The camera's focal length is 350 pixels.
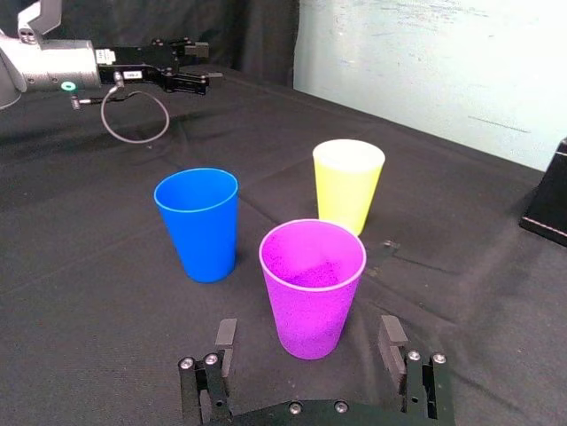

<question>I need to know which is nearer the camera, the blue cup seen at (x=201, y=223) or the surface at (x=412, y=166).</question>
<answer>The blue cup seen at (x=201, y=223)</answer>
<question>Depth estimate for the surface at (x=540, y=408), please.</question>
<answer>8.5 inches</answer>
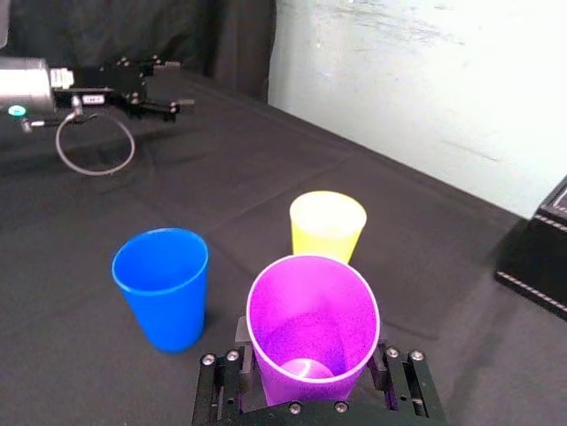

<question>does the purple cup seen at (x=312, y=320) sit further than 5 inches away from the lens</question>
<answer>Yes</answer>
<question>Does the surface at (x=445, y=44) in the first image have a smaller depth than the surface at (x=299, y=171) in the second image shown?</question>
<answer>No</answer>
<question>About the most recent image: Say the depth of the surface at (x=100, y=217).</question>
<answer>15.7 inches</answer>
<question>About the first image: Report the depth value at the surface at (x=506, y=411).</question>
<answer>8.4 inches</answer>
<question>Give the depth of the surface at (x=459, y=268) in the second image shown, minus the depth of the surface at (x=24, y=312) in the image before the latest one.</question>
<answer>3.9 inches</answer>
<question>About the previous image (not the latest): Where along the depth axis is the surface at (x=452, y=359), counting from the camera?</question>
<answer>9.5 inches</answer>
